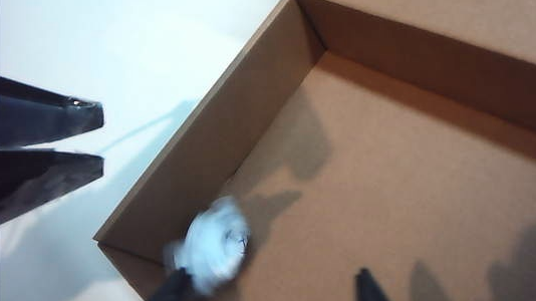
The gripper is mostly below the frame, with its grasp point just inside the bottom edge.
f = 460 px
**Question:** is the gripper right of the paper box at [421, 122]
Yes or no?
**Answer:** No.

**Question:** How far does the TCP still need to travel forward to reach the level of the paper box? (Unit: cm) Digits only.
**Answer:** 17.4

